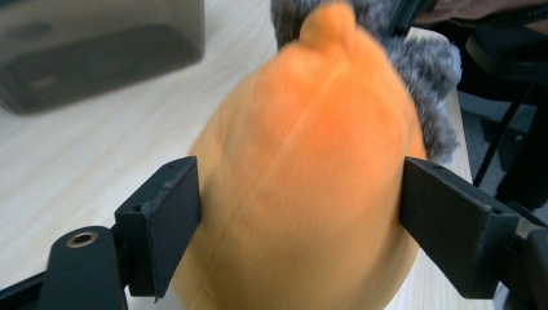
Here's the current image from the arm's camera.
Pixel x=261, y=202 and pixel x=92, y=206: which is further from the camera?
Pixel x=92, y=206 is the more distant one.
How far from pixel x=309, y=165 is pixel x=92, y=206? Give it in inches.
It's about 7.1 inches.
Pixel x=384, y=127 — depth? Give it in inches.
Roughly 3.4 inches.
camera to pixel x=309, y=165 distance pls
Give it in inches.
Estimated at 3.1 inches.
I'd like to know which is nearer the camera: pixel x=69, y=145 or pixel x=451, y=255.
pixel x=451, y=255
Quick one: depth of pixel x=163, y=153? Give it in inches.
I'd estimate 9.1 inches.
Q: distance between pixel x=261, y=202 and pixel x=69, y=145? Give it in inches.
Approximately 8.8 inches.
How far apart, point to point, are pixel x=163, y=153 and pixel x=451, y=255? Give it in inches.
Best guess: 8.3 inches.
